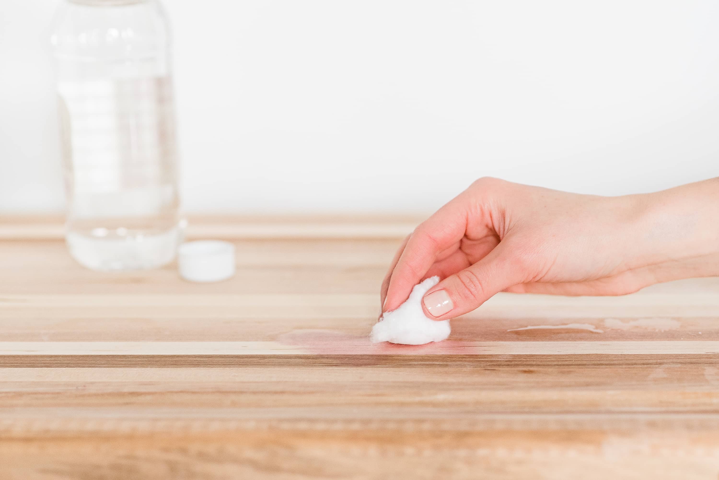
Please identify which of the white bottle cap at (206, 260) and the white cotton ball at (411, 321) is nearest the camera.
white cotton ball

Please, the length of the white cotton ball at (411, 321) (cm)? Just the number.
4.8

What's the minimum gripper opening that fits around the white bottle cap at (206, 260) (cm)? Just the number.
3.6

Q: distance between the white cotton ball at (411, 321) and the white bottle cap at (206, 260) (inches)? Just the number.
6.3

